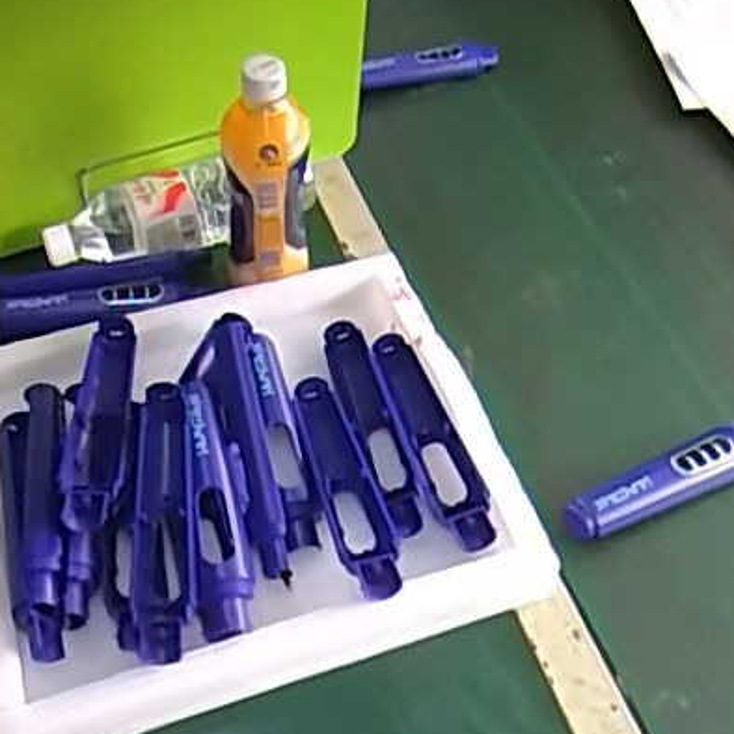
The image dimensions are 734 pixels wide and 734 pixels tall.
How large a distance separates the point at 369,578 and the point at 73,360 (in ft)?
0.880

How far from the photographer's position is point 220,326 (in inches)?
29.12

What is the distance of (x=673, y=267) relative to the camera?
0.905 metres

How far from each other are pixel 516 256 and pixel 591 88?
22.8 centimetres

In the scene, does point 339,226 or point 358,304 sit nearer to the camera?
point 358,304

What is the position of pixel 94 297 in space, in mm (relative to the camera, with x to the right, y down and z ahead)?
(-214, -55, 805)

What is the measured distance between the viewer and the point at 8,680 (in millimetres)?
611

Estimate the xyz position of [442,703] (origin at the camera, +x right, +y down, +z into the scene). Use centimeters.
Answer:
(4.5, 20.5, 65.7)

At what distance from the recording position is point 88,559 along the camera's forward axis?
2.107ft

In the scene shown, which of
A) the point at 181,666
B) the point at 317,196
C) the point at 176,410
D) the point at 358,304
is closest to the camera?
the point at 181,666

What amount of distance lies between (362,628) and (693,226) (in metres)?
0.490

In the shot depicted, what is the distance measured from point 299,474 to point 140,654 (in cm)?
15.6

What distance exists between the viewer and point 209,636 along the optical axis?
0.633 metres

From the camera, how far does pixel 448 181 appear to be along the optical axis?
0.944 meters

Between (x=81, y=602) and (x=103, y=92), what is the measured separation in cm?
47.9

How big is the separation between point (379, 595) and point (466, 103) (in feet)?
1.802

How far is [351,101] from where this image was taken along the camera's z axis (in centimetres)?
87.1

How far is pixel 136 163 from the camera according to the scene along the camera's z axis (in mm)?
847

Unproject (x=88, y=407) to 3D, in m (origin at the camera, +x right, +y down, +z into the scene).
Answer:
(-0.190, 0.027, 0.703)

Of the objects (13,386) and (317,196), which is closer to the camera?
(13,386)

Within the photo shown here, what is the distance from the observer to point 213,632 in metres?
0.633

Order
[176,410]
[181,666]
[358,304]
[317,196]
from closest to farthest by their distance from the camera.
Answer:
[181,666]
[176,410]
[358,304]
[317,196]

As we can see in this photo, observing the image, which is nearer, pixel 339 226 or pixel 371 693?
pixel 371 693
